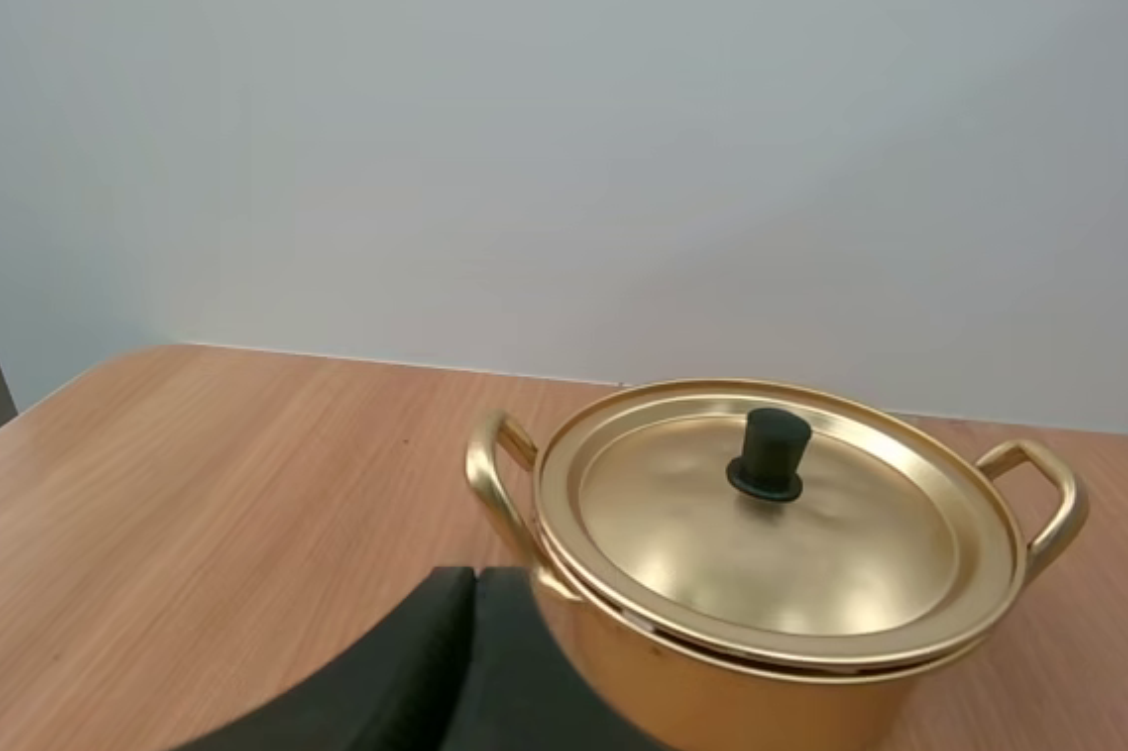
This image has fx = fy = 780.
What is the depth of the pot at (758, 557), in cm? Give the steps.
Actual size: about 15.3 cm
Opposite edges: (488, 511), (989, 630)
Size in pixels = sqrt((989 - 488)^2 + (630 - 511)^2) = 515 px
Depth = focal length * actual size / size in pixels = 780 * 15.3 / 515 = 23.2 cm
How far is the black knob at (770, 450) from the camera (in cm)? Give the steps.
Actual size: about 3.1 cm
Opposite edges: (761, 499), (778, 409)
Size in pixels = sqrt((778 - 761)^2 + (499 - 409)^2) = 92 px
Depth = focal length * actual size / size in pixels = 780 * 3.1 / 92 = 26.3 cm
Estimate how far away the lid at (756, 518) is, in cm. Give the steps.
Actual size: about 16.0 cm
Opposite edges: (536, 468), (1023, 580)
Size in pixels = sqrt((1023 - 536)^2 + (580 - 468)^2) = 500 px
Depth = focal length * actual size / size in pixels = 780 * 16.0 / 500 = 25.0 cm
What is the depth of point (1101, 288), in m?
0.437
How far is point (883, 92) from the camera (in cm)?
40.3
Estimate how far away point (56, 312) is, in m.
0.531
